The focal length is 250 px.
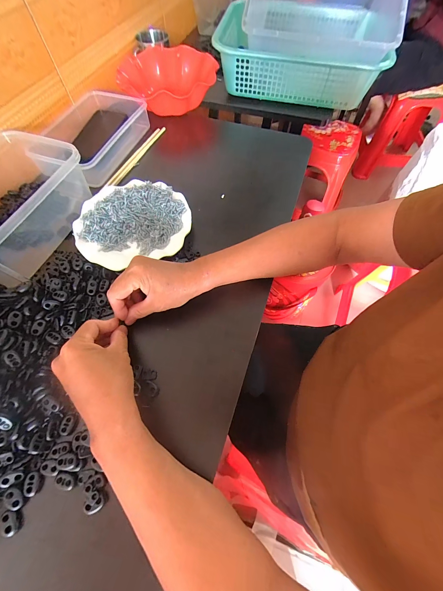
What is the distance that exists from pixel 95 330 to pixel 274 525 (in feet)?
1.71

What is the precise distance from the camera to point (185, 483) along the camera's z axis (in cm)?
22.9

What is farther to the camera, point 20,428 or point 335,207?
point 335,207

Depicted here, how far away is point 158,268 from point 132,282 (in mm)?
35

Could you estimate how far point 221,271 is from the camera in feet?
1.05

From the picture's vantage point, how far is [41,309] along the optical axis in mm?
328

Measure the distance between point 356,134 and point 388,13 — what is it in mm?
552

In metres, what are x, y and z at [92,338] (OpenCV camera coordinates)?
(-0.142, 0.047, 0.272)

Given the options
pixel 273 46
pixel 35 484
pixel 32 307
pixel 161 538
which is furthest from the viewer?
pixel 273 46

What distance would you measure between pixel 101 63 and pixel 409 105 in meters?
1.43

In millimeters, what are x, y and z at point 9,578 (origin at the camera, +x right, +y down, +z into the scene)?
(-198, 265, 232)

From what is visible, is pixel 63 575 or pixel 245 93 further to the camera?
pixel 245 93

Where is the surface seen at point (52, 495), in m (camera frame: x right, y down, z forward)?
(-0.178, 0.211, 0.261)

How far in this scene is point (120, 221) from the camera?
16.12 inches

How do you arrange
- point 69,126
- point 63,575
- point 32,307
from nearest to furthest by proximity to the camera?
point 63,575 < point 32,307 < point 69,126

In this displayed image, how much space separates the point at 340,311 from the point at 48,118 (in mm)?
1102

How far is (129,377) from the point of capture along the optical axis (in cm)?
26.3

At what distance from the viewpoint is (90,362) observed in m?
0.25

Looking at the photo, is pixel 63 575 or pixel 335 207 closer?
pixel 63 575

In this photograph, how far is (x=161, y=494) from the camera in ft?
0.68

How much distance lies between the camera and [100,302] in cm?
35.2

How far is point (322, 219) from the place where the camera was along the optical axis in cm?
33.8

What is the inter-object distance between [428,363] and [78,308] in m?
0.40
